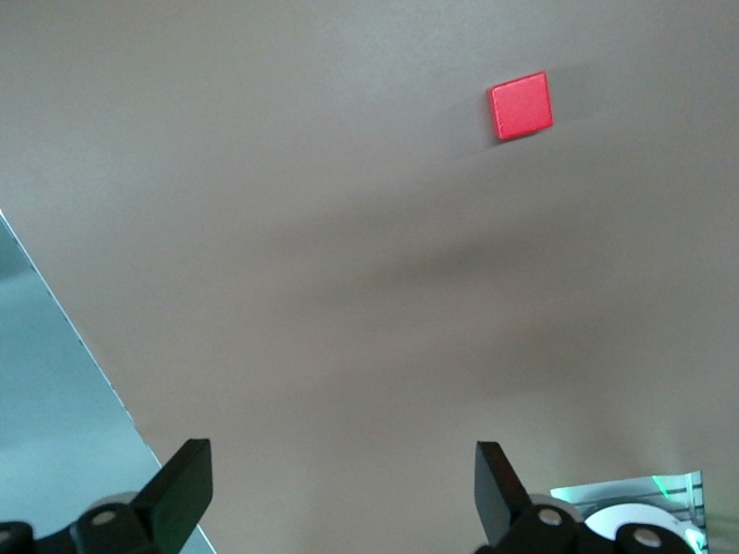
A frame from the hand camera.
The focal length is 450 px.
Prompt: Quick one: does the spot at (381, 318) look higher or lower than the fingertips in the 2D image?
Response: The spot at (381, 318) is higher in the 2D image.

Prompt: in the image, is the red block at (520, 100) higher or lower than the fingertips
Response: The red block at (520, 100) is higher in the image.

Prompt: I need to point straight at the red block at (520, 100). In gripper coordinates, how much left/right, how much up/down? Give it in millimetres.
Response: The gripper should go 143 mm right and 204 mm up.

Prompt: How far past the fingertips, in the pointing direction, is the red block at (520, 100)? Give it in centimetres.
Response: The red block at (520, 100): 25.9 cm.

